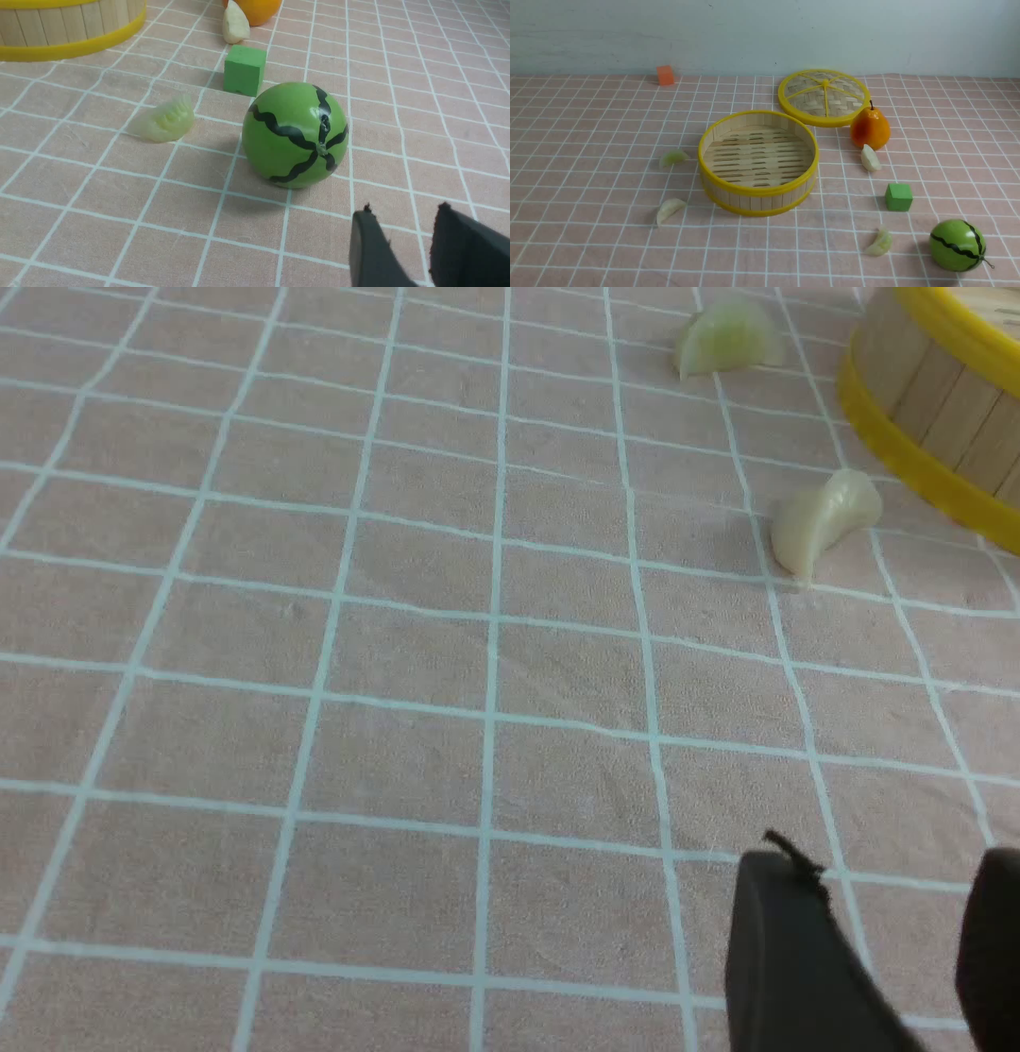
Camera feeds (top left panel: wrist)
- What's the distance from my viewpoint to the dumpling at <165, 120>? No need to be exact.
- Approx. 29 cm.
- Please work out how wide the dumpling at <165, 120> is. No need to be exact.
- Approx. 3 cm.
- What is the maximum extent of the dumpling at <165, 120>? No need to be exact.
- Approx. 5 cm.
